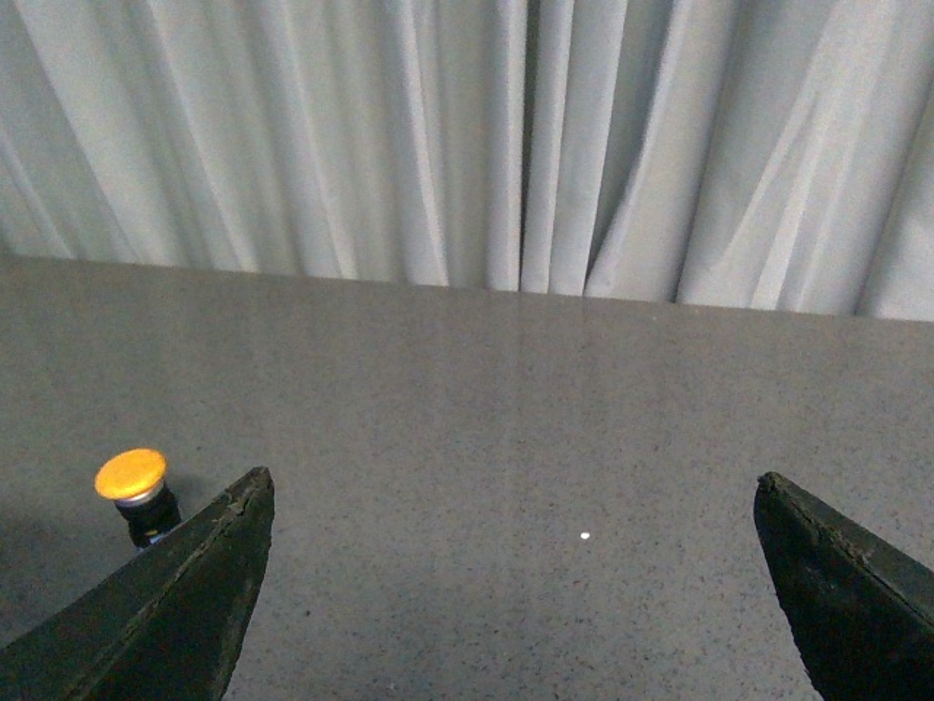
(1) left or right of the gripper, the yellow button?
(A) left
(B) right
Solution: A
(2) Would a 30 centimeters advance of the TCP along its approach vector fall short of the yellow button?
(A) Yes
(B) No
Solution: B
